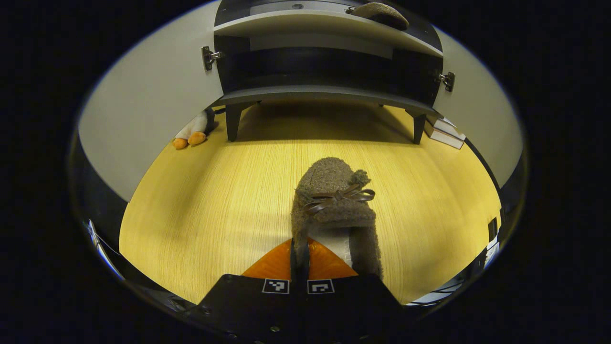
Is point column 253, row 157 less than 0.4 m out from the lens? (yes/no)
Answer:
Yes.
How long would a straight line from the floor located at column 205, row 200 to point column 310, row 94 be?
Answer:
0.256 m.
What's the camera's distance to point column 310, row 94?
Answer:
0.209 m.
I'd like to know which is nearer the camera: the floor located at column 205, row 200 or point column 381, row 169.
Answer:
The floor located at column 205, row 200.
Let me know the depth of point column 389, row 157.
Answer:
0.274 m.
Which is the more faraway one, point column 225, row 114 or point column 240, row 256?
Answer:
Point column 225, row 114.
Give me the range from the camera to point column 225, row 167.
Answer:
0.259 m.
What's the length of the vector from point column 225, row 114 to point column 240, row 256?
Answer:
0.467 m.
